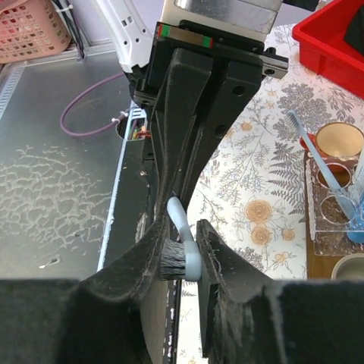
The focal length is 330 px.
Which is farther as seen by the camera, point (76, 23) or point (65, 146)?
point (76, 23)

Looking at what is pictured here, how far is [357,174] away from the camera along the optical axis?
0.377 metres

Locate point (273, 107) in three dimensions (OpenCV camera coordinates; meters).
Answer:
(0.171, -0.139, 0.611)

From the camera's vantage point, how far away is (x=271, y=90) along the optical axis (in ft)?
2.080

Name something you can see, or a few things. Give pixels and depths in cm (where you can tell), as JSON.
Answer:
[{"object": "clear holder", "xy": [354, 216]}, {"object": "dark wooden tray", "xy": [315, 262], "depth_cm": 42.1}]

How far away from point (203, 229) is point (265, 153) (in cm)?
45.8

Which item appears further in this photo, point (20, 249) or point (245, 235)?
point (20, 249)

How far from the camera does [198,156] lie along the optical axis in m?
0.218

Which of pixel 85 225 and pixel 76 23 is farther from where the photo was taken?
pixel 76 23

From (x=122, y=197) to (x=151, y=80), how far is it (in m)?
0.385

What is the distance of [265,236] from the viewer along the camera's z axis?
482 mm

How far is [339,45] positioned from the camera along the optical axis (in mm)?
651

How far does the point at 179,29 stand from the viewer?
0.572 ft

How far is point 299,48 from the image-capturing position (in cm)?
62.3

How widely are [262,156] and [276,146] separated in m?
0.031

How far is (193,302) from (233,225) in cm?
13.0

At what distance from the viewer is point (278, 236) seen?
477mm

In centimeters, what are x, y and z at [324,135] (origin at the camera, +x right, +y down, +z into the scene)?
(20.2, -6.6, 46.0)
